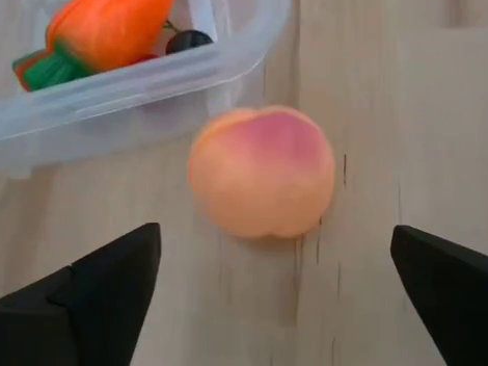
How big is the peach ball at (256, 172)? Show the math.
True span ≈ 5.1 cm
Edge pixels: (189, 172), (333, 172)
Apparent span = 333 - 189 = 144 px
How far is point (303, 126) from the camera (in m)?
0.117
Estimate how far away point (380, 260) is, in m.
0.137
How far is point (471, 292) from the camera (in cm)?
7.6
